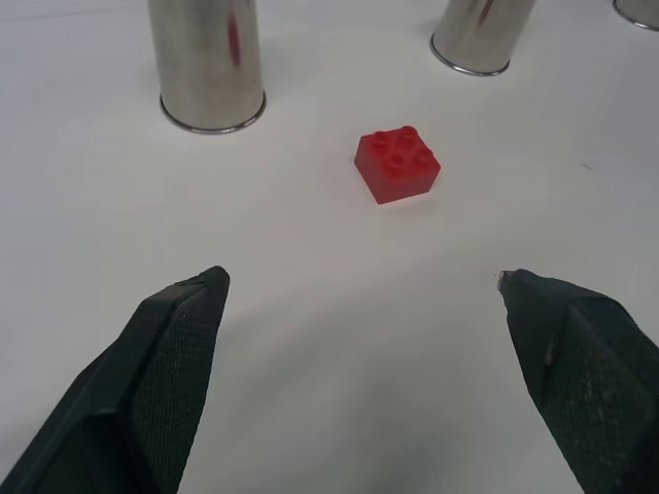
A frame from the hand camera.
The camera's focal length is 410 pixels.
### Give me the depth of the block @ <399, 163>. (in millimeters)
201 millimeters

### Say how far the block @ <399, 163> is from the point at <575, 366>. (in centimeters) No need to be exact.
15 centimeters

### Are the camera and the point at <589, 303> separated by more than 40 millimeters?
yes

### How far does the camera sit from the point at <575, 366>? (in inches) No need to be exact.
3 inches

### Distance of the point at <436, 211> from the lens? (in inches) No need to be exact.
8 inches

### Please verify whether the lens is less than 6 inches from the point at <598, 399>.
yes

